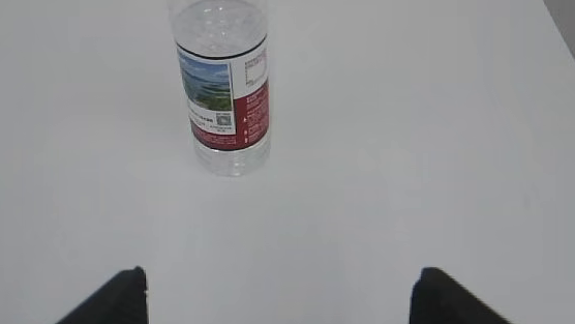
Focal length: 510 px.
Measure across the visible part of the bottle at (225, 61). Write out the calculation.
Real size ≈ 5.6 cm
Edge pixels: (178, 63), (267, 61)
Size in the image = sqrt((267 - 178)^2 + (63 - 61)^2) = 89 px
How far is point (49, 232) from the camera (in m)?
0.351
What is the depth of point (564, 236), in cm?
36.5
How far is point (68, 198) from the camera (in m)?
0.369
